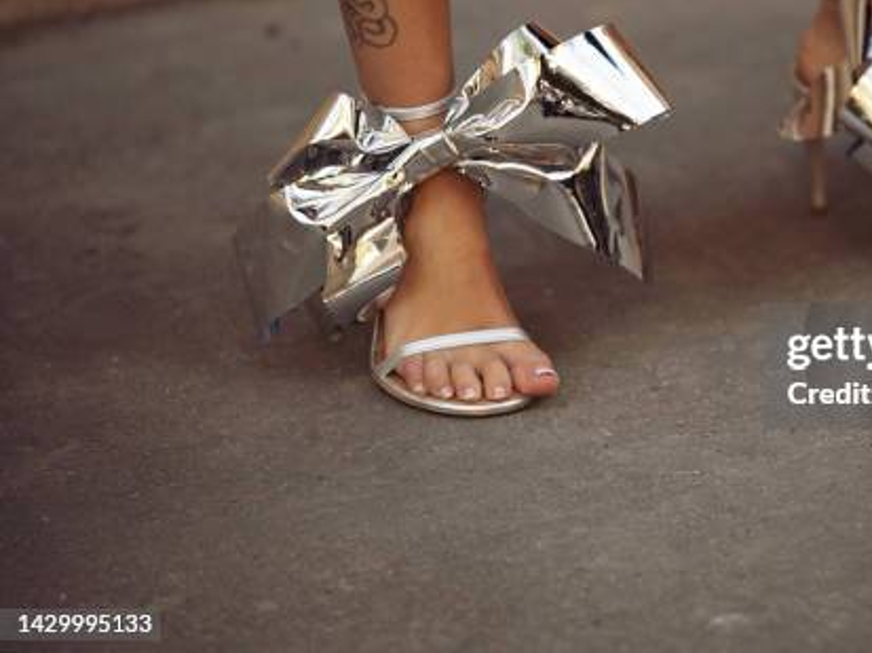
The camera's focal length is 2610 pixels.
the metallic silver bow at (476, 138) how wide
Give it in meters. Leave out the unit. 0.28
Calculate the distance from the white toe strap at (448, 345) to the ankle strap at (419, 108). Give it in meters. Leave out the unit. 0.15
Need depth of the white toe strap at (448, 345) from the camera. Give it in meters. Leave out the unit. 1.64
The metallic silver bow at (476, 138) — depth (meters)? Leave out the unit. 1.64
